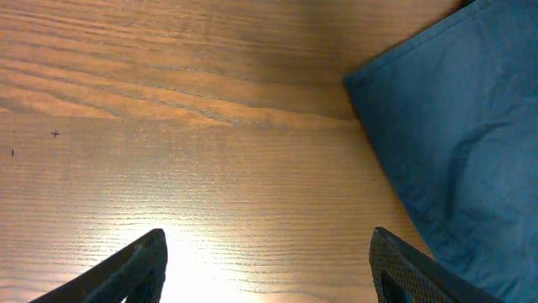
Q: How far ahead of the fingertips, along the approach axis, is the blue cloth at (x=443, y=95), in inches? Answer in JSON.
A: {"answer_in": 8.9}
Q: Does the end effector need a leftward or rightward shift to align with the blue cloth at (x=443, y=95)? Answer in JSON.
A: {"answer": "right"}
